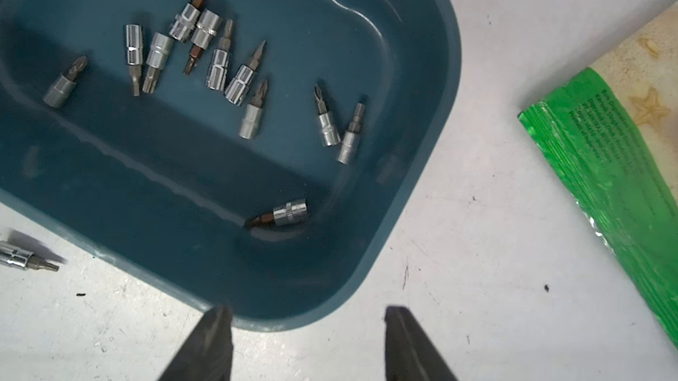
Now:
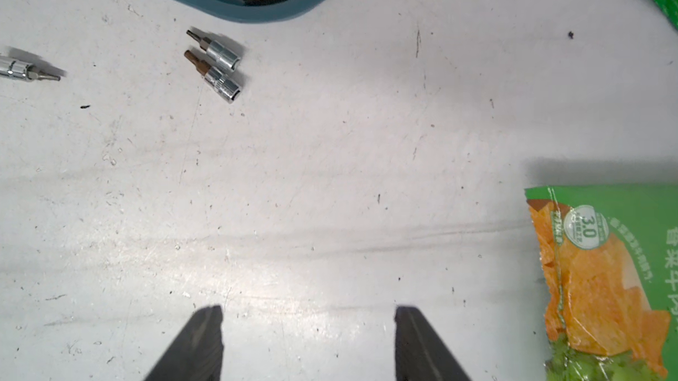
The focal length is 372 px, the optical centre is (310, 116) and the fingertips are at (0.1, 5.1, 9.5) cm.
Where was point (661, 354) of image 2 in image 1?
out of view
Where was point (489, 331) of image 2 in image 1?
out of view
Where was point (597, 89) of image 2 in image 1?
[565, 339]
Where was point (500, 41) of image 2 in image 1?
[481, 285]
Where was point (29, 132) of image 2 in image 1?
[23, 311]
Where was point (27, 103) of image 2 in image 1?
[24, 284]
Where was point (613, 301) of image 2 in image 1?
out of view
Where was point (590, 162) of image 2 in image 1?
out of view
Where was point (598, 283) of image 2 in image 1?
out of view
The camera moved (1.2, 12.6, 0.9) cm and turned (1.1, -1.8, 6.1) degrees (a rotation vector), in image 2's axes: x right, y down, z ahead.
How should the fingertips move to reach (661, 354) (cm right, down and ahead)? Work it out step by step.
Same point in image 1: out of view, so can't triangulate
Depth by eye ≈ 18.1 cm
Right of the camera ≈ 17.2 cm
Down from the camera ≈ 10.9 cm
Offset = (right, down, depth) - fingertips = (17.2, 10.9, 18.1) - (0.1, 5.1, 9.5) = (17.1, 5.8, 8.6) cm
Is that point where the fingertips would close? no
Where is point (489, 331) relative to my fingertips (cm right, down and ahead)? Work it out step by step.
Same point in image 1: out of view, so can't triangulate
Depth by eye ≈ 21.6 cm
Right of the camera ≈ 10.4 cm
Down from the camera ≈ 11.7 cm
Offset = (right, down, depth) - fingertips = (10.4, 11.7, 21.6) - (0.1, 5.1, 9.5) = (10.3, 6.6, 12.1) cm
Is that point where the fingertips would close? no
